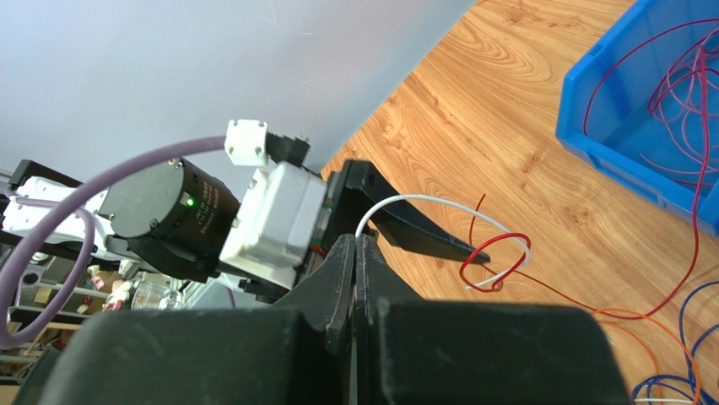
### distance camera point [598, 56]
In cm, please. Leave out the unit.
31.9

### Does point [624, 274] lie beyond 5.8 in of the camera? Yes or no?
Yes

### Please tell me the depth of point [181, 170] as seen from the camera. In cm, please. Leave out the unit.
20.3

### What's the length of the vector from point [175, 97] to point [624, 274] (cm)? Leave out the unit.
69.4

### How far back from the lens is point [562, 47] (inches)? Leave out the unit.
18.7

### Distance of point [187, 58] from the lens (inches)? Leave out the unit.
23.8

